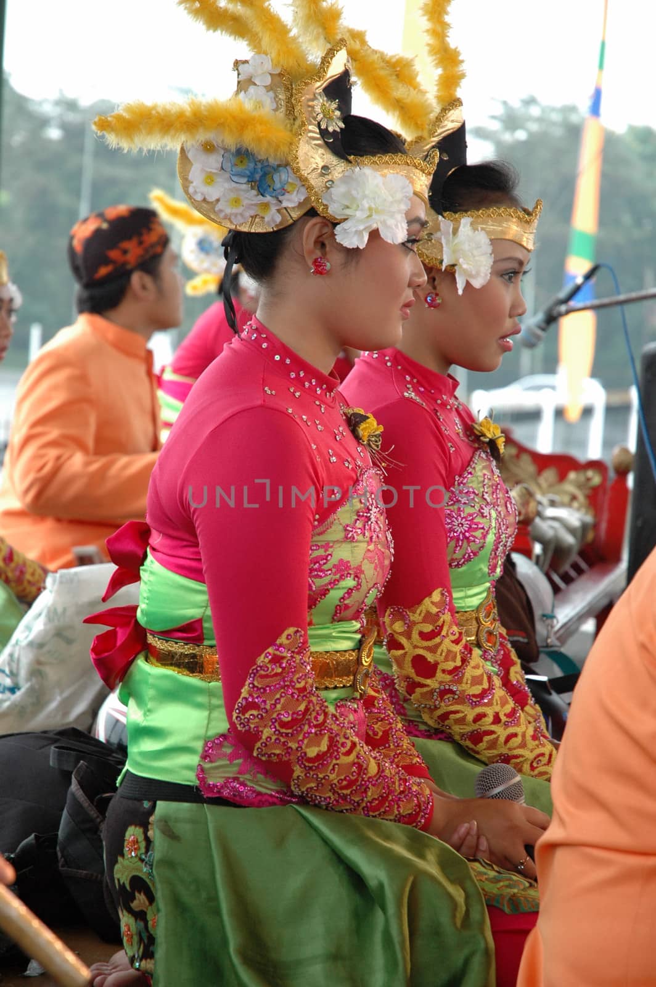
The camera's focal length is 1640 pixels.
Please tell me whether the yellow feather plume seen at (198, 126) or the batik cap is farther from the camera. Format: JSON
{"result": "batik cap"}
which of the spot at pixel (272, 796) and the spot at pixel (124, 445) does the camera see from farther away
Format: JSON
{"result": "spot at pixel (124, 445)"}
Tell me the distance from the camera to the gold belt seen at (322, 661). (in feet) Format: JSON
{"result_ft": 5.5}
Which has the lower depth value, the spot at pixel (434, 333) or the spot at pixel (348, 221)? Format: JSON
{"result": "spot at pixel (348, 221)"}
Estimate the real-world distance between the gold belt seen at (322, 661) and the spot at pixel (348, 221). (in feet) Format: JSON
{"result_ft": 1.5}
